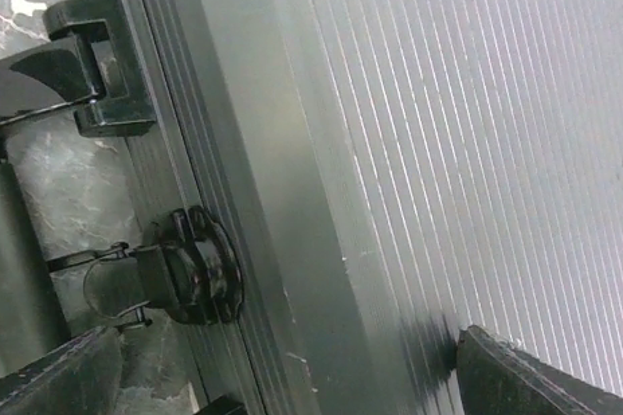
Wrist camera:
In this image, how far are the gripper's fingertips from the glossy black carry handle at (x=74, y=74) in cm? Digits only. 8.9
